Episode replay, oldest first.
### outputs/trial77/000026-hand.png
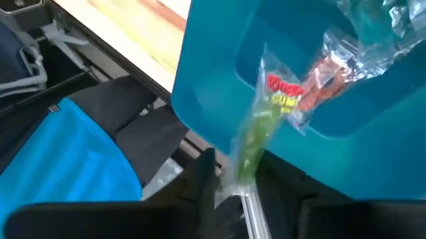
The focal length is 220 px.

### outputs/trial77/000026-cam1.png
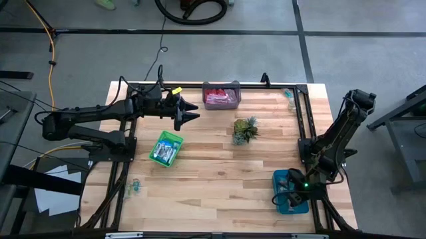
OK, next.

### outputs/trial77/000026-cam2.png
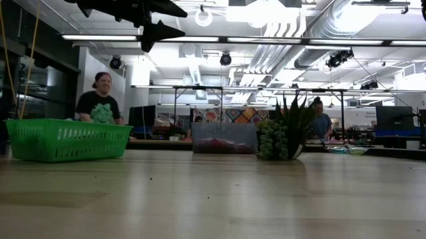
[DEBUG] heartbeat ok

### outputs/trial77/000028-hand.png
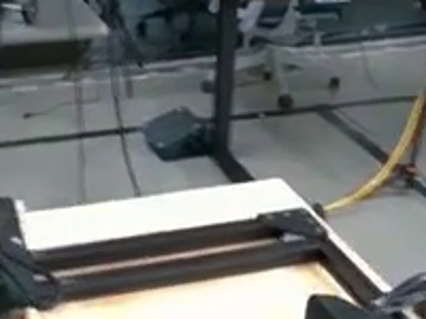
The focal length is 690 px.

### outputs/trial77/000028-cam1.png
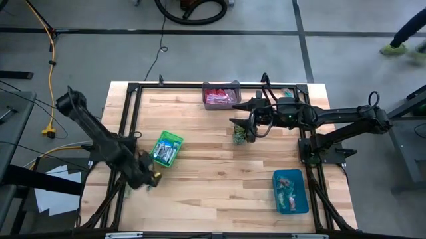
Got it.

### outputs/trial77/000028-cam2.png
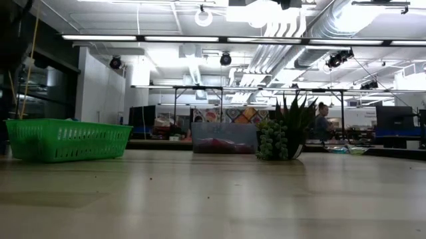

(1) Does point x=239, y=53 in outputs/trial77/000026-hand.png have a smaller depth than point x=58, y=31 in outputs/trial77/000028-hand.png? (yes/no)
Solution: Yes
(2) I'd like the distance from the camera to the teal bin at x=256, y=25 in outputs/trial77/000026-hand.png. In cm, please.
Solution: 15.1 cm
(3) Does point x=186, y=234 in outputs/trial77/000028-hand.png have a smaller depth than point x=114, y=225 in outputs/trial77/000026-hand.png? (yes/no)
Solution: No
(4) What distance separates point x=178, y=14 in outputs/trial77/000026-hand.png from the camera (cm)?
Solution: 18.2 cm
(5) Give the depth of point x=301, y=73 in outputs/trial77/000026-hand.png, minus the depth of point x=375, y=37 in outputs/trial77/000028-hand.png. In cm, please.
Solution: -398.3 cm
